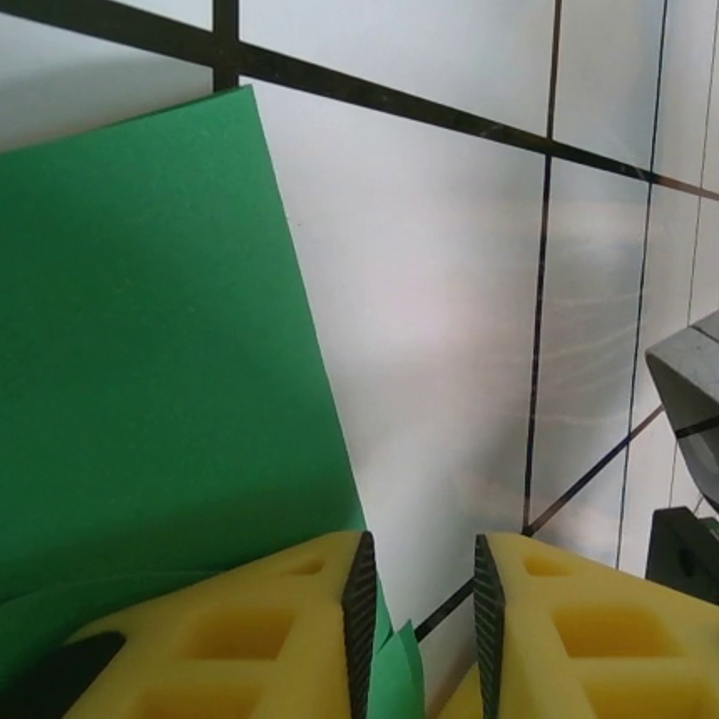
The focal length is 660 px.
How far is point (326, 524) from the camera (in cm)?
9.9
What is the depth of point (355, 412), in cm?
10.6
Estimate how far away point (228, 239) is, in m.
0.078
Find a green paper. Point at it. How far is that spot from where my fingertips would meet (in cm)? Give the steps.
Where the fingertips would meet: at (424, 562), depth: about 9.4 cm
Green paper: at (107, 397), depth: about 6.6 cm
Ahead = object depth - fingertip depth = 6.6 - 9.4 = -2.8 cm
Right of the fingertips: about -3.2 cm
Down from the fingertips: about -2.7 cm
Distance = sqrt(ahead^2 + right^2 + down^2) = sqrt((-2.8)^2 + (-3.2)^2 + (-2.7)^2) = 5.0 cm
